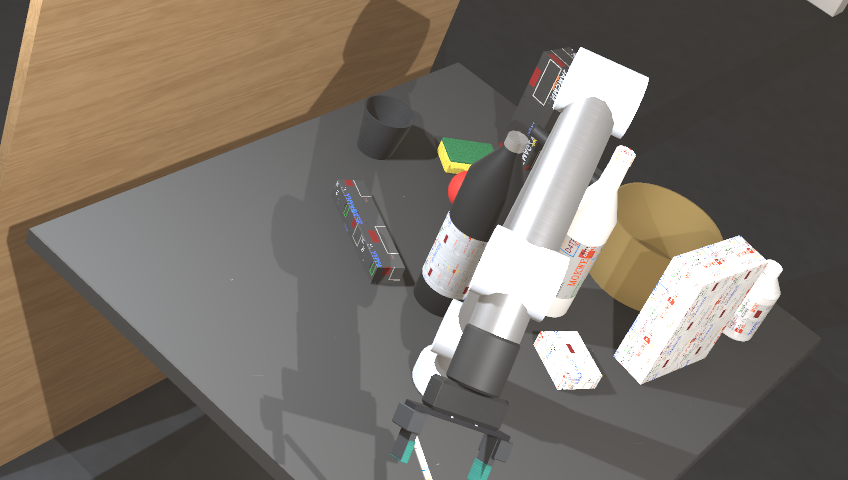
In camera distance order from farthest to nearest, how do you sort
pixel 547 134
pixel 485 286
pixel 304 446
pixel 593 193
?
pixel 547 134, pixel 593 193, pixel 304 446, pixel 485 286

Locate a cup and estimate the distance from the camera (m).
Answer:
[383, 126], 2.286 m

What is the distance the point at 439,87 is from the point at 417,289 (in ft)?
1.971

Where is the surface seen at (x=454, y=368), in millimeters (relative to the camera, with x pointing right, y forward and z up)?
(33, 1507, -137)

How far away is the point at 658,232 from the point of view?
2410mm

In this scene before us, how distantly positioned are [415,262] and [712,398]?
0.503 meters

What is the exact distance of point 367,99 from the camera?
2.322 meters

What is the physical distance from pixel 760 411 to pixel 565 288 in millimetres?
1297

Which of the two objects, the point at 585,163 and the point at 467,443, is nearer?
the point at 585,163

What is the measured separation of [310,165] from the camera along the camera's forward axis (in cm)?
226.5

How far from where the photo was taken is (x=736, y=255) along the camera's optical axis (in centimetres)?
210.0

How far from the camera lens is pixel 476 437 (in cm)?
192.6

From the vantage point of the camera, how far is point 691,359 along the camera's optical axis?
2204mm

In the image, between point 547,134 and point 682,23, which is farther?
point 682,23

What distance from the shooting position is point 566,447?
1.974 meters

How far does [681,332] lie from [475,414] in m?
0.658

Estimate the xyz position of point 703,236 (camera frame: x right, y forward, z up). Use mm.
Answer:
(466, 2354, 6)

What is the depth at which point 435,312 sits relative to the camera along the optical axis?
208.8 cm

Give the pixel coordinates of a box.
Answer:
(367, 232)
